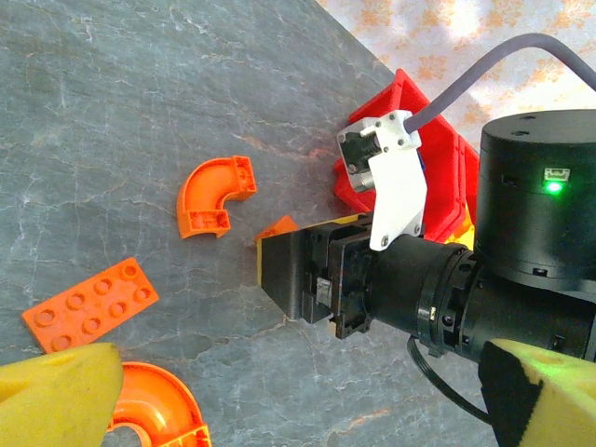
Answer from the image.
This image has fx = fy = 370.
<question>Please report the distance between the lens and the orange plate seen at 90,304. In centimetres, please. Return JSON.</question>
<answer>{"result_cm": 20.4}</answer>
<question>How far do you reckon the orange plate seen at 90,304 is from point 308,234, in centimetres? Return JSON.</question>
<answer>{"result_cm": 13.0}</answer>
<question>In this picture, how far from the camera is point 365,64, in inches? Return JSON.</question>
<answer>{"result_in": 21.7}</answer>
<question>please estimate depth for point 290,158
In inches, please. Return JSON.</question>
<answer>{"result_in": 14.4}</answer>
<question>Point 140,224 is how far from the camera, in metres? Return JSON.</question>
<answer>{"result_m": 0.248}</answer>
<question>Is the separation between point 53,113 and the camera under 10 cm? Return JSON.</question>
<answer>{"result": false}</answer>
